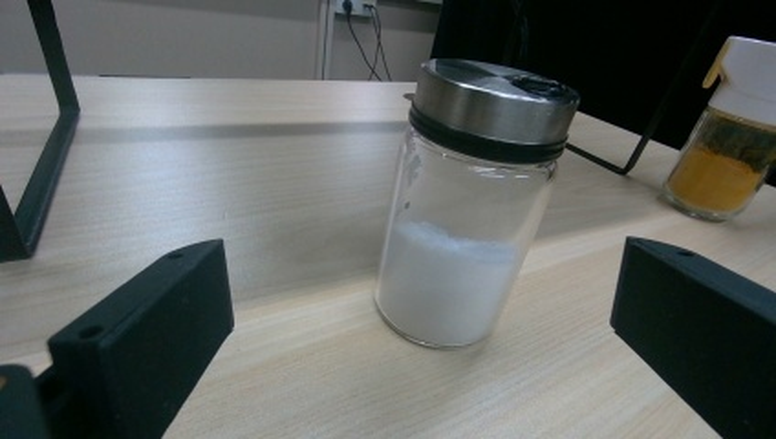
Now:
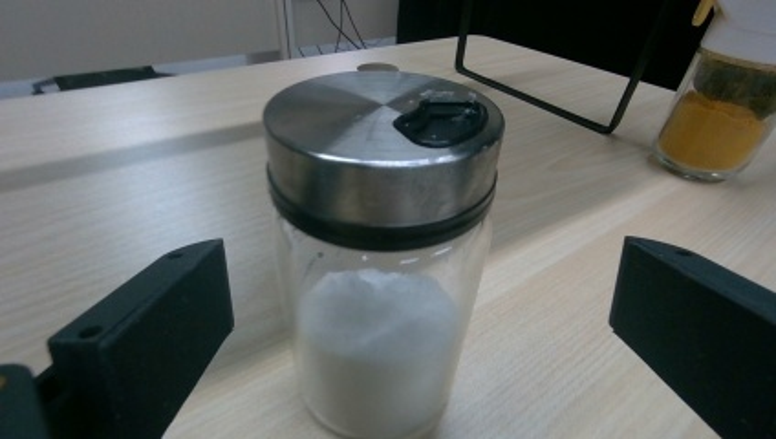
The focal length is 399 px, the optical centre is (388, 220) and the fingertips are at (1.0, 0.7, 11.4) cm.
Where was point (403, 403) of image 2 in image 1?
[468, 311]
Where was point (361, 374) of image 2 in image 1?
[444, 271]
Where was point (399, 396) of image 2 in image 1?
[468, 301]
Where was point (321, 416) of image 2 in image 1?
[395, 324]
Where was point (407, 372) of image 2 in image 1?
[476, 285]
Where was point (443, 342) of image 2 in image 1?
[506, 270]
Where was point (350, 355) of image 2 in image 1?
[442, 253]
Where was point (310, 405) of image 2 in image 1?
[386, 316]
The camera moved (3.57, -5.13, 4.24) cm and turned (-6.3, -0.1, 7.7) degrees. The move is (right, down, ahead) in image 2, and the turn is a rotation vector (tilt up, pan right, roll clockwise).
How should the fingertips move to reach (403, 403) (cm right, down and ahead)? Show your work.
Same point in image 1: (468, 311)
Lens distortion: small
Corrected for the turn = (468, 311) rotated by (6.3, 0.1, -7.7) degrees = (476, 255)
Disparity in y = 255 - 403 = -148 px
Pixels from centre = 255 - 220 = 35 px
Depth = (focal length * move down - pixels from centre * move ahead) / disparity = (399 * (-5.13) - 35 * 4.24) / (-148) = (-2046.87 - 148.4) / (-148) = -2195.27 / (-148) = 14.8 cm
Right of the camera = (x - centre x) * depth / focal length = (403 - 388) * 14.8 / 399 = 0.6 cm
Down from the camera = (y - centre y) * depth / focal length = (403 - 220) * 14.8 / 399 = 6.8 cm
Offset = (right, down, depth) - fingertips = (0.6, 6.8, 14.8) - (1.0, 0.7, 11.4) = (-0.4, 6.1, 3.4) cm
If I closed now, would that point be between the fingertips? no
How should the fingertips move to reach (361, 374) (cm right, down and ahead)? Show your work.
Same point in image 1: (444, 271)
Lens distortion: small
Corrected for the turn = (444, 271) rotated by (6.3, 0.1, -7.7) degrees = (448, 219)
Disparity in y = 219 - 374 = -155 px
Pixels from centre = 219 - 220 = -1 px
Depth = (focal length * move down - pixels from centre * move ahead) / disparity = (399 * (-5.13) - (-1) * 4.24) / (-155) = (-2046.87 - (-4.24)) / (-155) = -2042.63 / (-155) = 13.2 cm
Right of the camera = (x - centre x) * depth / focal length = (361 - 388) * 13.2 / 399 = -0.9 cm
Down from the camera = (y - centre y) * depth / focal length = (374 - 220) * 13.2 / 399 = 5.1 cm
Offset = (right, down, depth) - fingertips = (-0.9, 5.1, 13.2) - (1.0, 0.7, 11.4) = (-1.9, 4.4, 1.8) cm
If I closed now, would that point be between the fingertips? no
